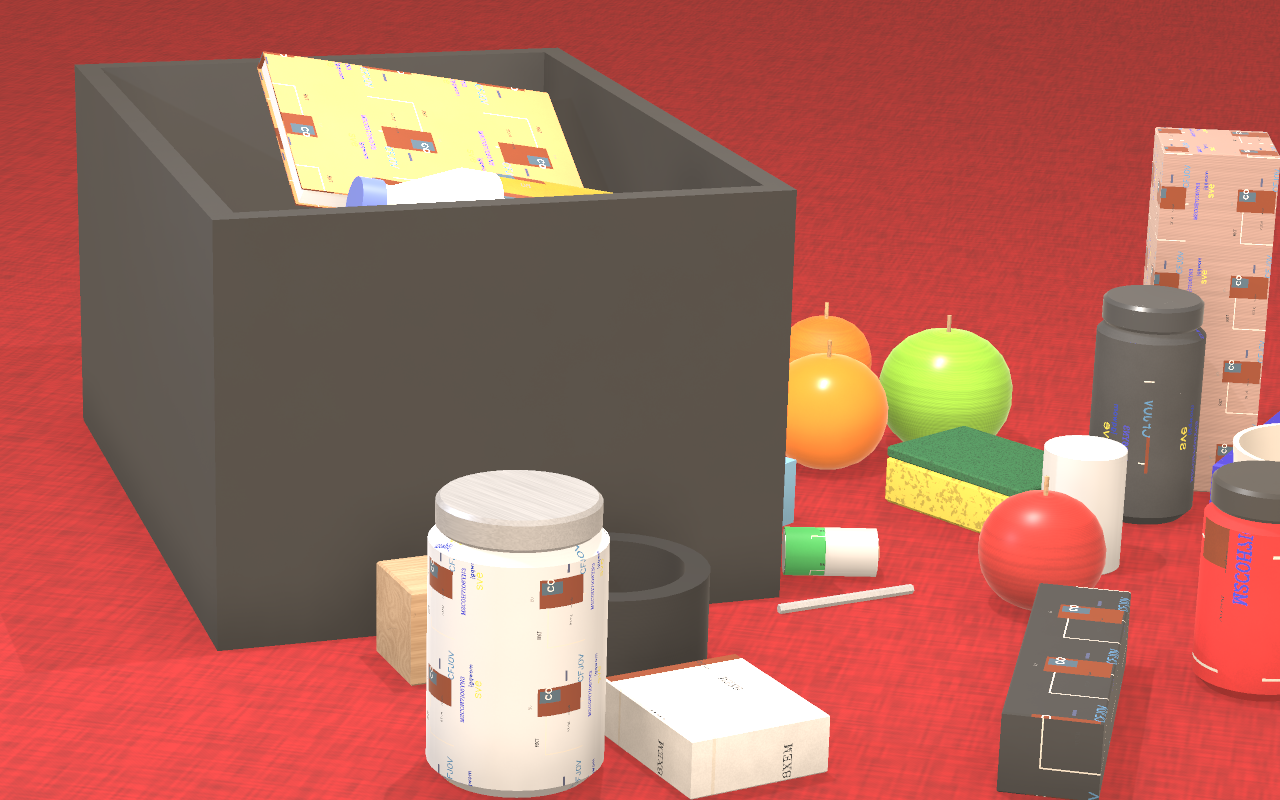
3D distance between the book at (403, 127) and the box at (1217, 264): 0.5 m
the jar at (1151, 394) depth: 1.8 m
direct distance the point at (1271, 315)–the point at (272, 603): 0.9 m
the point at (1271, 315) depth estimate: 2.2 m
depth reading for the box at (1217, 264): 1.8 m
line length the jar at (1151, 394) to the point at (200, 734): 0.6 m
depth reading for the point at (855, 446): 1.8 m
